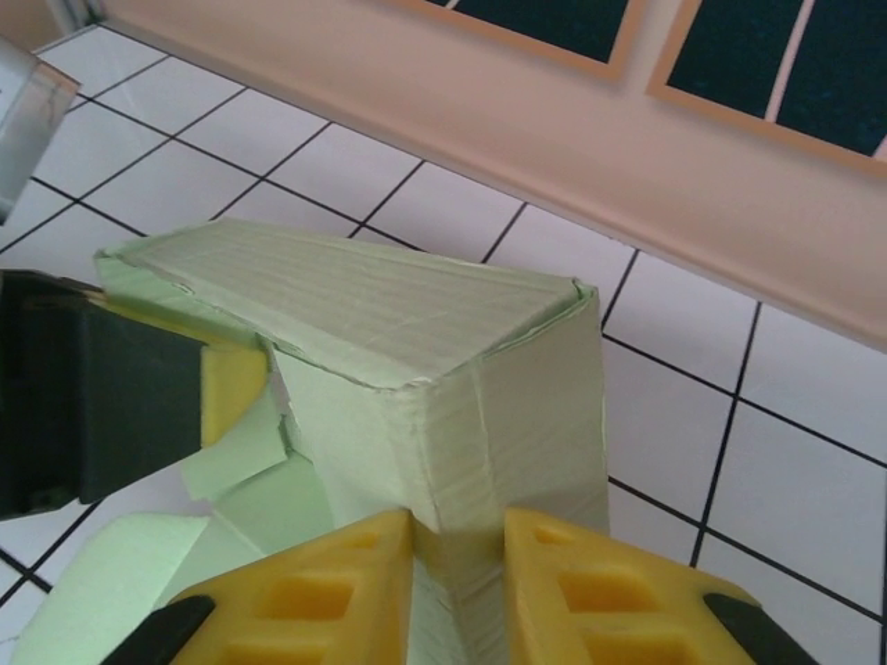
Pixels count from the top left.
Query: whats the distance gripper tips -> the box at <417, 333>
Use centimetres.
Result: Roughly 3.6 cm
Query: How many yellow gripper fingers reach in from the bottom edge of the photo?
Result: Two yellow fingers
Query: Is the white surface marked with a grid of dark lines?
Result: Yes, dark lines cross the white surface in a grid.
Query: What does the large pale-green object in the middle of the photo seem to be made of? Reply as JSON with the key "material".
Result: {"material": "cardboard"}
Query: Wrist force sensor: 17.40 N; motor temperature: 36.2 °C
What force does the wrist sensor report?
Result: The wrist sensor reports a force of 17.40 N.
